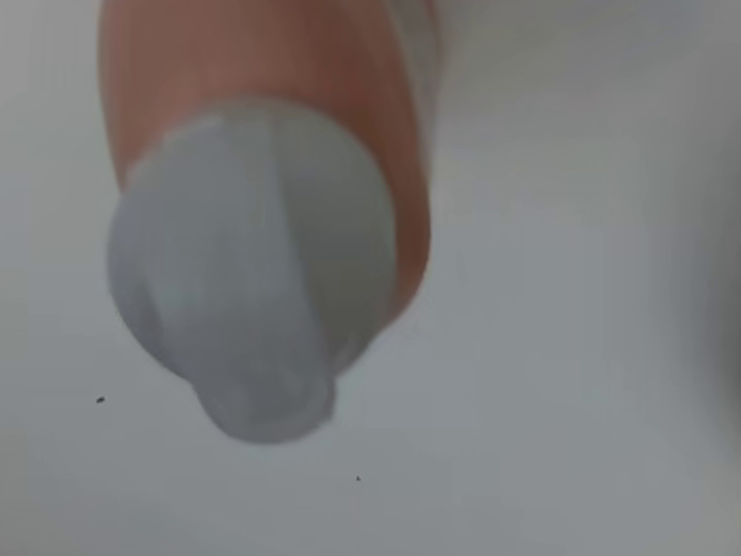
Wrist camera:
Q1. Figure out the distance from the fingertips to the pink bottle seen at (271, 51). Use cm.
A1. Approximately 5.6 cm

